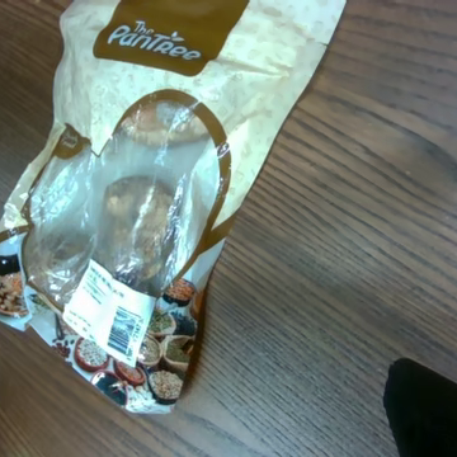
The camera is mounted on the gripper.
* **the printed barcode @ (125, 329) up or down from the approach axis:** down
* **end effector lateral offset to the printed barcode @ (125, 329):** 3.3 centimetres left
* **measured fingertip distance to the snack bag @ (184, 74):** 14.0 centimetres
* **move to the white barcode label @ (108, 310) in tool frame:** 4.2 centimetres left, 5.2 centimetres down, 9.8 centimetres forward
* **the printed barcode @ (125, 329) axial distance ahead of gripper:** 9.2 centimetres
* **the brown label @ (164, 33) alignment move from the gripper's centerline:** 1.4 centimetres left, 7.4 centimetres up
